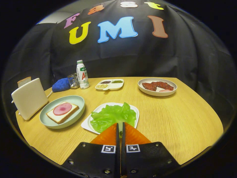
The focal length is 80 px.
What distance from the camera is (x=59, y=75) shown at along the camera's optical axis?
88.5 cm

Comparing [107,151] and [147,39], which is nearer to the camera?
[107,151]

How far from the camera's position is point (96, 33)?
1.874ft

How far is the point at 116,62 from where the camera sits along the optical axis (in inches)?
25.61

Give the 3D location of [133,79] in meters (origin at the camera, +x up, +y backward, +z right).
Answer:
(0.087, -0.602, 0.111)

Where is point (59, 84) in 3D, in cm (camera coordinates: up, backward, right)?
(4.2, -48.3, -43.9)

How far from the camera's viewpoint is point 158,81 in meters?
0.44

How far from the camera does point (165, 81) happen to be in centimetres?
42.0

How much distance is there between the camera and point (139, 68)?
2.095 feet

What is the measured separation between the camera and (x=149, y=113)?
0.23 meters

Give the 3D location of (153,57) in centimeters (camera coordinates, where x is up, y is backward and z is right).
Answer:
(30.1, -57.1, 27.7)

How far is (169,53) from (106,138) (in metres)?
0.75

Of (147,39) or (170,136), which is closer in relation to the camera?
(170,136)

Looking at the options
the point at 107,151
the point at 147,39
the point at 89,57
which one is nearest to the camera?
the point at 107,151

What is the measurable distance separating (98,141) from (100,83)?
452 mm

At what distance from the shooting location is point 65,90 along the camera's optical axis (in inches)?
19.87

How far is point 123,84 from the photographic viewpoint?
50.8 cm

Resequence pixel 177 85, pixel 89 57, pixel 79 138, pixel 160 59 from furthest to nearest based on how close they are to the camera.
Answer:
pixel 89 57, pixel 160 59, pixel 177 85, pixel 79 138

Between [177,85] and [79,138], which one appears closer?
[79,138]

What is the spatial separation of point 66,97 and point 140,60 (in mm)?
593

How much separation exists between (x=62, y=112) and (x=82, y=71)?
32.1 centimetres

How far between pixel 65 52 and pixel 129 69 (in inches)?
31.22

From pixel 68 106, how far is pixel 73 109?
0.03 meters
